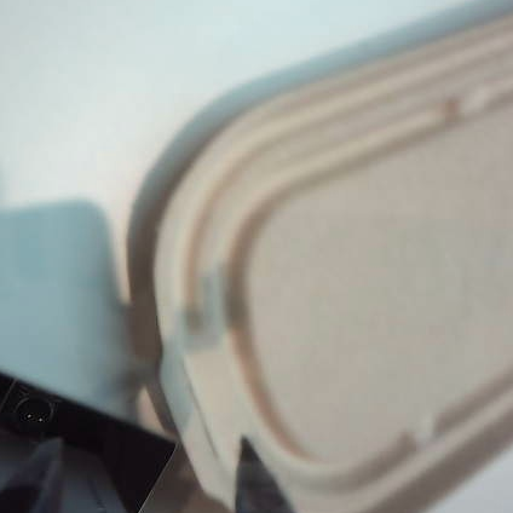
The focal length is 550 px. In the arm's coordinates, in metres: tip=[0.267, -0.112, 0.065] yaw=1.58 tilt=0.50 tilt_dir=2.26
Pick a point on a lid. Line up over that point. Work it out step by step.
Lid: pixel (387, 299)
Where the gripper would land: (95, 358)
Gap right in the picture ≈ 0.082 m
Gap up in the picture ≈ 0.009 m
Picture right, in the arm's axes = (cos(yaw), sin(yaw)) = (cos(1.58), sin(1.58)) = (-0.009, 1.000)
Picture up, in the arm's axes = (-sin(yaw), cos(yaw)) = (-1.000, -0.009)
Move = gap right × picture right + gap up × picture up = 0.082 × (-0.009, 1.000) + 0.009 × (-1.000, -0.009) = (-0.010, 0.082) m
Target = tip + move = (0.267, -0.112) + (-0.010, 0.082) = (0.257, -0.030) m
Distance to move = √((-0.010)² + 0.082²) = 0.083 m
Lined up before the move (within 0.02 m)? 0.083 ≥ 0.02, so no
